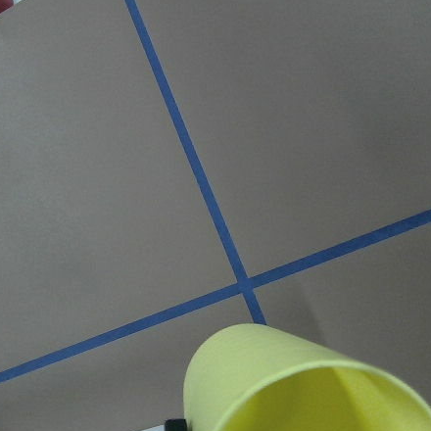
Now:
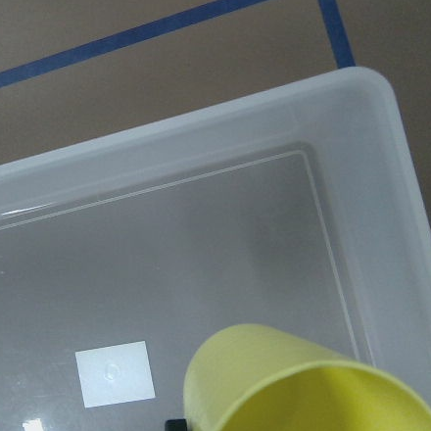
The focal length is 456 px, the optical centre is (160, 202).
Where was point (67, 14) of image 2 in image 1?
[89, 315]
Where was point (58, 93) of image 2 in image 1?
[88, 369]
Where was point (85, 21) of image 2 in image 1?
[101, 320]
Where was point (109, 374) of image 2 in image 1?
out of view
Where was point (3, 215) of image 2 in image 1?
out of view
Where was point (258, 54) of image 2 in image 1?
hidden
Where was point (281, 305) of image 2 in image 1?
out of view
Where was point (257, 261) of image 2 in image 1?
out of view
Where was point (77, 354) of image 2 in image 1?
out of view
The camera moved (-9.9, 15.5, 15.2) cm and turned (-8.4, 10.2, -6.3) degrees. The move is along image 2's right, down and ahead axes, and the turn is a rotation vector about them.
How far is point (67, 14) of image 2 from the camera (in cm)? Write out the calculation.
In image 1: (89, 315)
Lens distortion: small
Without the rotation = (89, 315) rotated by (8.4, -10.2, 6.3) degrees = (-3, 236)
Disparity in y = 236 − 14 = 222 px
Pixels from centre = 236 − 202 = 34 px
Depth = (focal length × move down − pixels from centre × move ahead) / disparity = (456 × 15.5 − 34 × 15.2) / 222 = (7068 − 516.8) / 222 = 6551.2 / 222 = 29.5 cm
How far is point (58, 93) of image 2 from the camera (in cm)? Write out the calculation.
In image 1: (88, 369)
Lens distortion: small
Without the rotation = (88, 369) rotated by (8.4, -10.2, 6.3) degrees = (-8, 289)
Disparity in y = 289 − 93 = 196 px
Pixels from centre = 289 − 202 = 87 px
Depth = (focal length × move down − pixels from centre × move ahead) / disparity = (456 × 15.5 − 87 × 15.2) / 196 = (7068 − 1322.4) / 196 = 5745.6 / 196 = 29.3 cm
